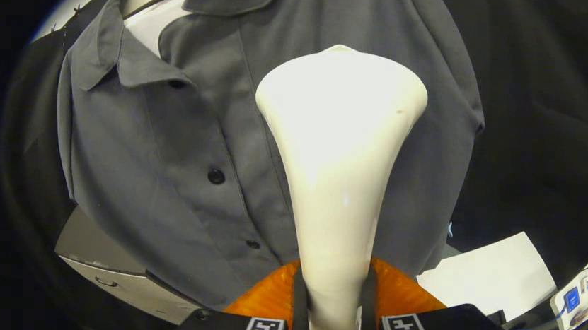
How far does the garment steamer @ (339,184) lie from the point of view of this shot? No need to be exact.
The depth is 4 in.

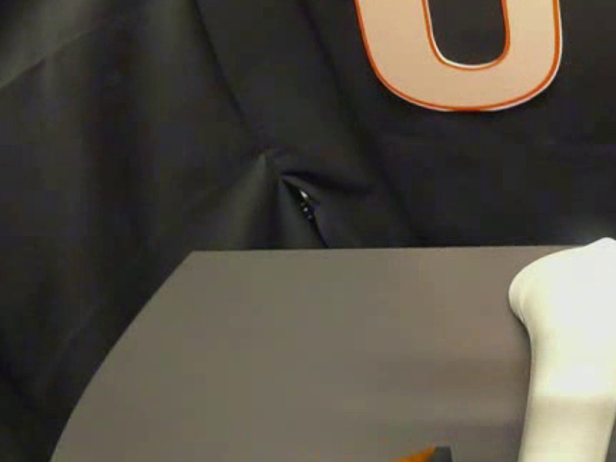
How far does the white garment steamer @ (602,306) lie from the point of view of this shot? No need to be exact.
The depth is 8 in.

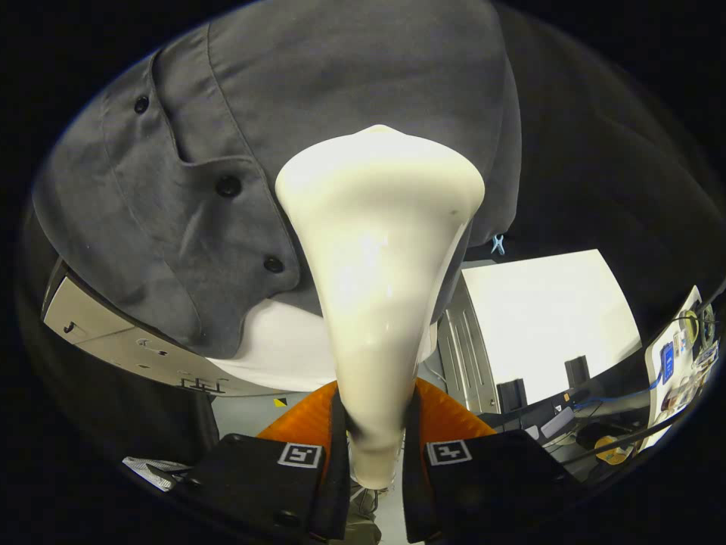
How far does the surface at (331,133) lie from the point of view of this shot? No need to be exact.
The depth is 4 in.

